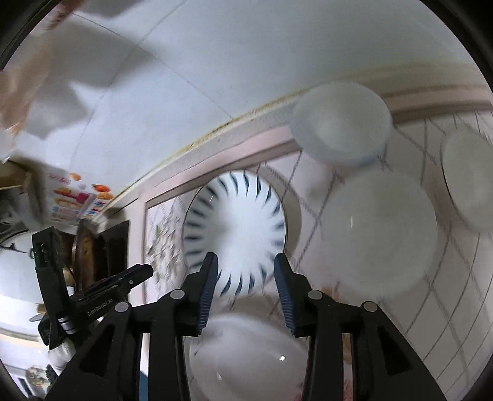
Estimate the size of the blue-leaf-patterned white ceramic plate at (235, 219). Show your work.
Real size ≈ 18.3 cm
Edge pixels: (234, 171), (234, 295)
Apparent size = 295 − 171 = 124 px
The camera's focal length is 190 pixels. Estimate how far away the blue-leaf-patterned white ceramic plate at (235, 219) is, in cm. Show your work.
Distance from the camera = focal length × real size / apparent size = 190 × 18.3 / 124 = 28.0 cm
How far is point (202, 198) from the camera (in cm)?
30.6
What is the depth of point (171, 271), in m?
0.341
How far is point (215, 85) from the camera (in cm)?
20.4
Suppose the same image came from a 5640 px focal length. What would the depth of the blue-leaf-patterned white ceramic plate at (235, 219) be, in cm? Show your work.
Distance from the camera = focal length × real size / apparent size = 5640 × 18.3 / 124 = 832.4 cm
